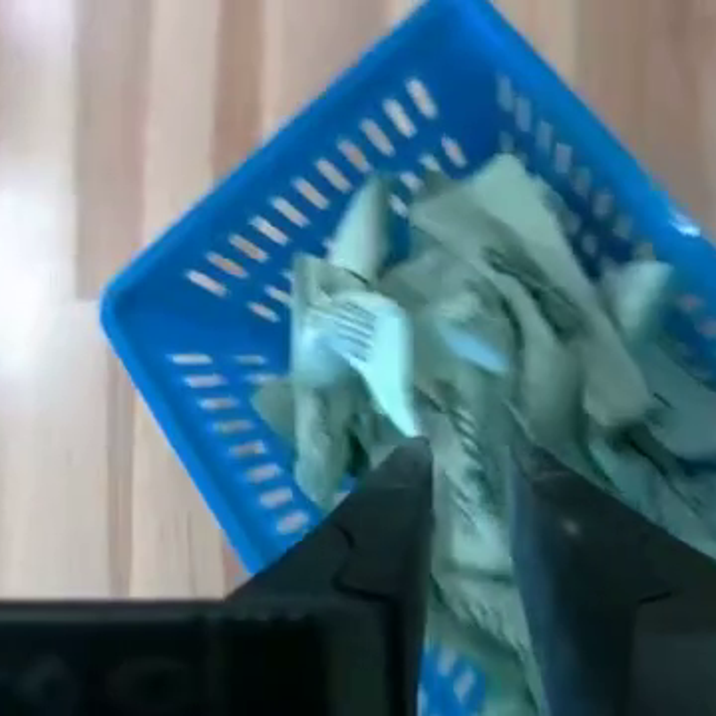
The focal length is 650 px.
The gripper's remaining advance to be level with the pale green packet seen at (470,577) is 0.012 m.
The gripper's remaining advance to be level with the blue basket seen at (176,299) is 0.055 m.
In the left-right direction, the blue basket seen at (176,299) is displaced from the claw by 0.069 m left.
